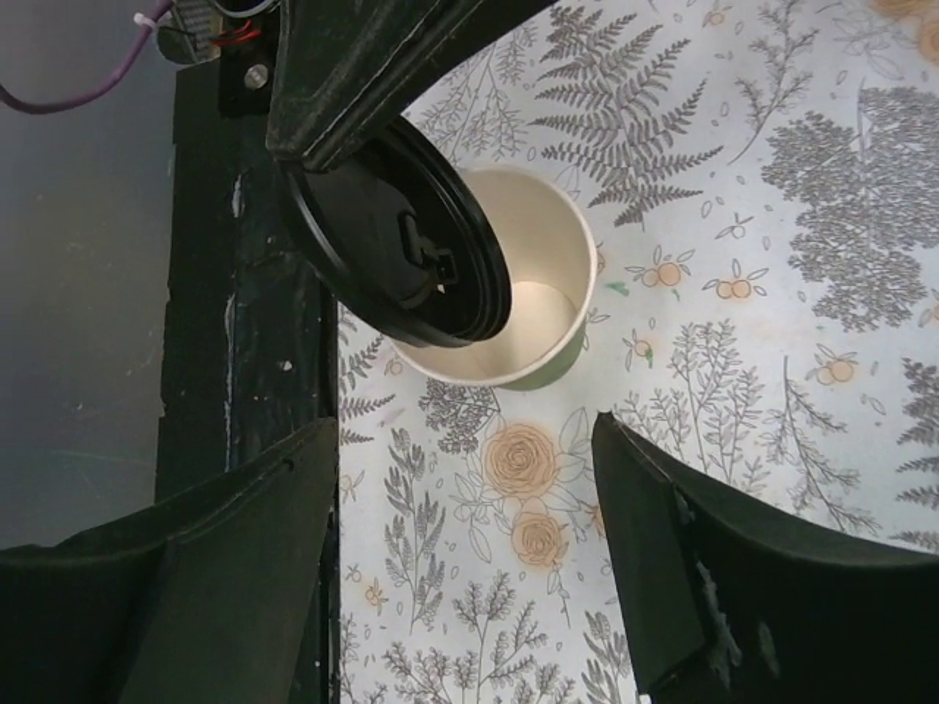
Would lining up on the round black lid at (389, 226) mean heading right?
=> no
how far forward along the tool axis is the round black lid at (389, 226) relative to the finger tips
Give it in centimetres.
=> 6.5 cm
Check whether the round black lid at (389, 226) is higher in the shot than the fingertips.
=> yes
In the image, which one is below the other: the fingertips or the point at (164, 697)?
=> the point at (164, 697)
